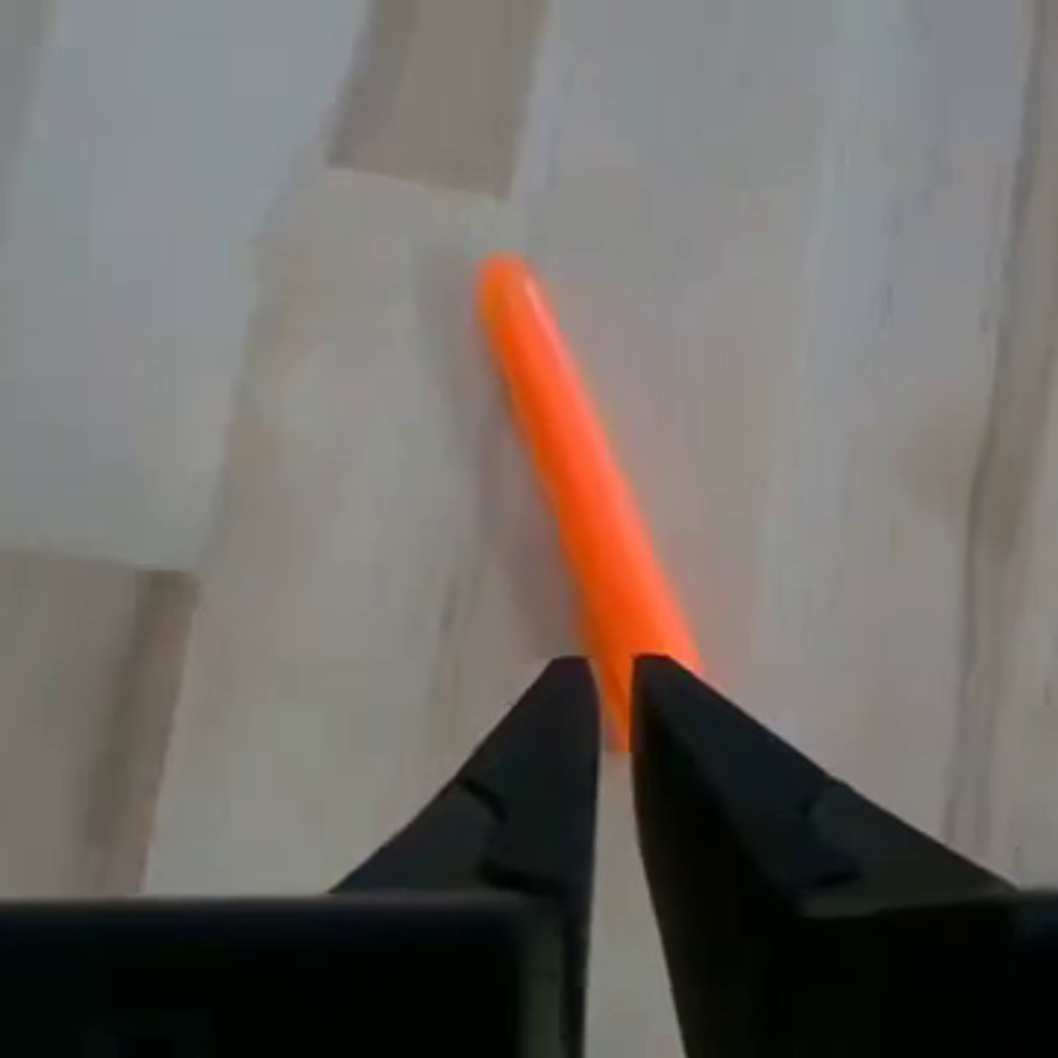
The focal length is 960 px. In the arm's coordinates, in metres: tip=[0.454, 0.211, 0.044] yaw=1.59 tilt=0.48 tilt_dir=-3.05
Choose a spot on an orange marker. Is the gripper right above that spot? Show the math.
Orange marker: at (633, 615)
Going straight down, the gripper lands at: (605, 678)
Error right in the picture ≈ 0.004 m
Error up in the picture ≈ 0.010 m
Picture right, in the arm's axes = (cos(yaw), sin(yaw)) = (cos(1.59), sin(1.59)) = (-0.019, 1.000)
Picture up, in the arm's axes = (-sin(yaw), cos(yaw)) = (-1.000, -0.019)
Move = error right * picture right + error up * picture up = 0.004 * (-0.019, 1.000) + 0.010 * (-1.000, -0.019) = (-0.010, 0.004) m
Goal = tip + move = (0.454, 0.211) + (-0.010, 0.004) = (0.444, 0.215) m
Distance to move = sqrt((-0.010)^2 + 0.004^2) = 0.011 m
Lined up (within 0.02 m)? 0.011 < 0.02, so yes
